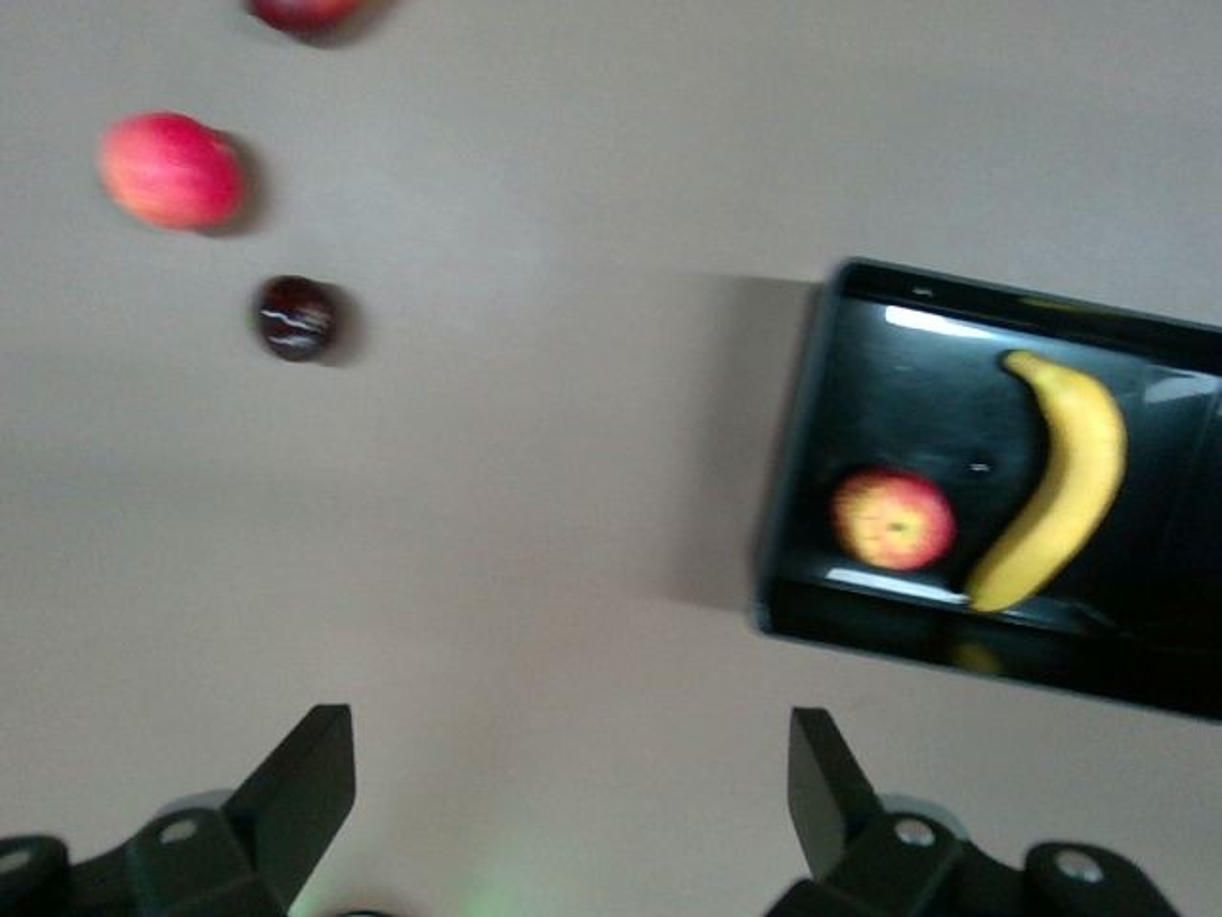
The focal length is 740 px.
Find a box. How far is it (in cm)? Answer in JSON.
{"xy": [896, 631], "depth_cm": 52.3}
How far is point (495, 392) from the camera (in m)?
0.560
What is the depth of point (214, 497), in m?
0.591
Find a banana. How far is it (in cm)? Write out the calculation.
Pixel: (1062, 478)
Edges: (1034, 596), (1071, 369)
Size in the image = sqrt((1071 - 1034)**2 + (596 - 369)**2) = 230 px
Actual size ~ 16.0 cm
Distance from the camera = focal length * actual size / size in the image = 740 * 16.0 / 230 = 51.5 cm
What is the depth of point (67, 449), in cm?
59.0
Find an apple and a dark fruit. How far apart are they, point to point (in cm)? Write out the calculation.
Apple: at (892, 522), depth ~ 49.1 cm
Dark fruit: at (294, 319), depth ~ 51.0 cm
Difference in the image plane ~ 42.9 cm
Depth difference = 51.0 - 49.1 = 1.9 cm
Total distance = sqrt(difference in the image plane**2 + depth difference**2) = sqrt(42.9**2 + 1.9**2) = 42.9 cm
